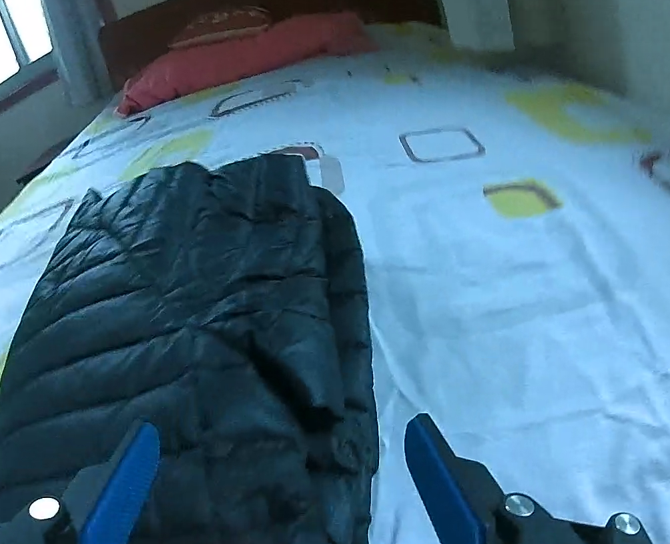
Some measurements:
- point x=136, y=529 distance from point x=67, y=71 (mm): 1900
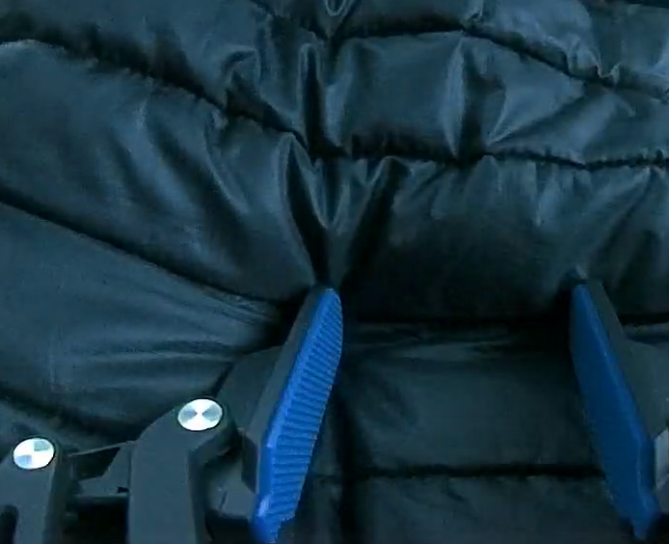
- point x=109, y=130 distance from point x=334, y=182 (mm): 49
